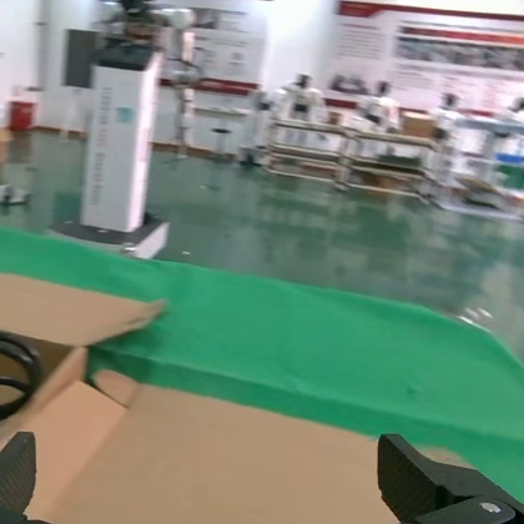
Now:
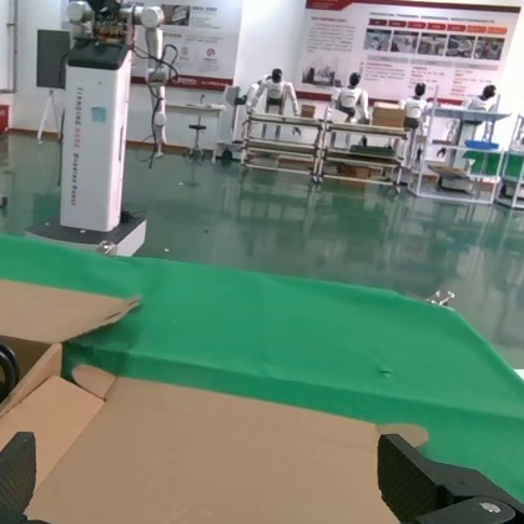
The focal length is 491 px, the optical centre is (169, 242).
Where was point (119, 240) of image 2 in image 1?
[139, 241]
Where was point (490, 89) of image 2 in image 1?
[523, 101]
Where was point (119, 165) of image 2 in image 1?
[142, 166]
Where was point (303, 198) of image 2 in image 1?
[326, 207]
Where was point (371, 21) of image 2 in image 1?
[401, 29]
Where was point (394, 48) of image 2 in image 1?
[425, 57]
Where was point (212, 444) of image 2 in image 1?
[237, 460]
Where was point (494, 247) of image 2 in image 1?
[522, 264]
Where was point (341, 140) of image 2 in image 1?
[367, 149]
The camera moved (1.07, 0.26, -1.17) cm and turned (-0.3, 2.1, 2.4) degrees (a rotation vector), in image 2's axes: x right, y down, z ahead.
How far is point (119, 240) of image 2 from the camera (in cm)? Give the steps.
Match in image 1: (139, 241)
Lens distortion: small
With the camera's turn undone = (139, 241) rotated by (0.3, -2.1, -2.4) degrees = (121, 240)
Disparity in x = 121 - 119 = 2 px, too small to triangulate
Estimated depth ≈ 263.1 cm
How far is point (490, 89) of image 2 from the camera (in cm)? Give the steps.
Match in image 1: (523, 101)
Lens distortion: too large to triangulate
Estimated depth ≈ 570.1 cm
